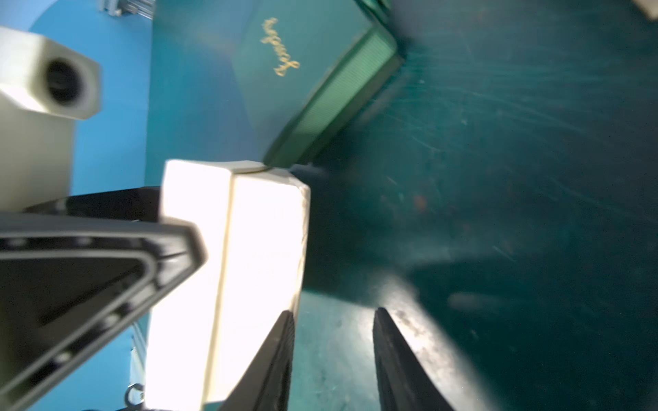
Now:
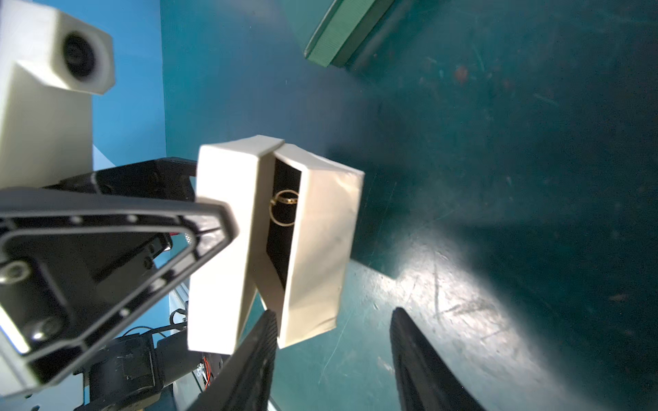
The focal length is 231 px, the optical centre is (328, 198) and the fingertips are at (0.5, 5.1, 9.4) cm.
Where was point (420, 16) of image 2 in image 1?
[379, 134]
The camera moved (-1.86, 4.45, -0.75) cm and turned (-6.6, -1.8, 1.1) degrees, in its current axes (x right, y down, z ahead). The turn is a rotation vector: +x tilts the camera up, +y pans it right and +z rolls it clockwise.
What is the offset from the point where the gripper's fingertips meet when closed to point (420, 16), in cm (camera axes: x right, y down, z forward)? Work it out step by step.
Same point in image 1: (379, 134)
Lens distortion: small, but non-square pixels can throw off triangulation
Depth ≈ 12.2 cm
Right of the camera ≈ 4.9 cm
Down from the camera ≈ -8.9 cm
Offset = (right, down, depth) − fingertips = (4.9, -8.9, 12.2) − (0.5, 5.1, 9.4) = (4.4, -14.0, 2.8) cm
Between the fingers? no
